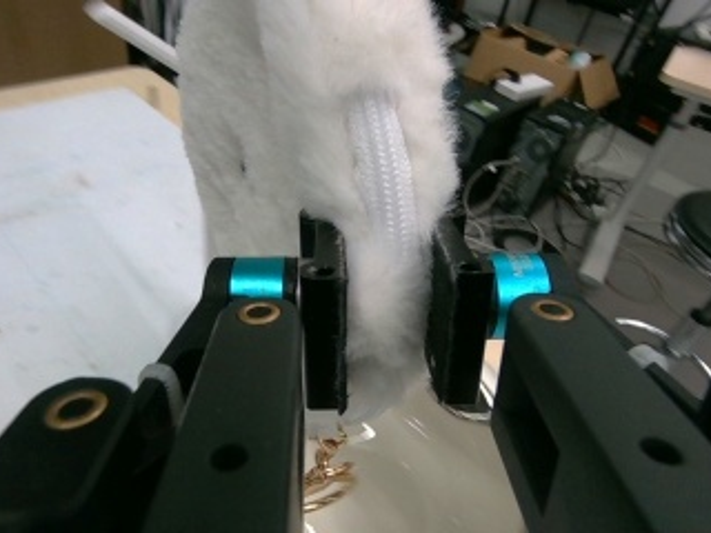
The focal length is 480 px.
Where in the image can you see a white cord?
(383, 167)

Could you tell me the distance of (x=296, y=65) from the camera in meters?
0.10

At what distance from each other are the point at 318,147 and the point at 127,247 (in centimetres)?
32.9

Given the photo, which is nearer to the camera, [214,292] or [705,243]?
[214,292]

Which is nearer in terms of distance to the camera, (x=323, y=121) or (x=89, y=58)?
(x=323, y=121)

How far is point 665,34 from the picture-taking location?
82.49 inches

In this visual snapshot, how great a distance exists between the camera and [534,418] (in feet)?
0.25

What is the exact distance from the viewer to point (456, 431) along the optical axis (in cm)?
29.9

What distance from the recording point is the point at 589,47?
94.85 inches

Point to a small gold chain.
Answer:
[329,474]

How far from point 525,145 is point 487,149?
0.15m

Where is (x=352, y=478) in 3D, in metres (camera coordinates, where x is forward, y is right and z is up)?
(0.269, -0.002, -0.119)

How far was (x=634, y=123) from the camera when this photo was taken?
89.59 inches

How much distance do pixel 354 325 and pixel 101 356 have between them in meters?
0.26

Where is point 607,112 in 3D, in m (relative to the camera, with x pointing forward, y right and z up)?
(2.268, 1.169, 0.718)

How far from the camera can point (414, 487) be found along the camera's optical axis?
0.27m

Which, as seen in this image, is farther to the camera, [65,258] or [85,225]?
[85,225]

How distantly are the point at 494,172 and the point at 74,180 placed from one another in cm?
143.5

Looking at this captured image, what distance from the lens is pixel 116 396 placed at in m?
0.06
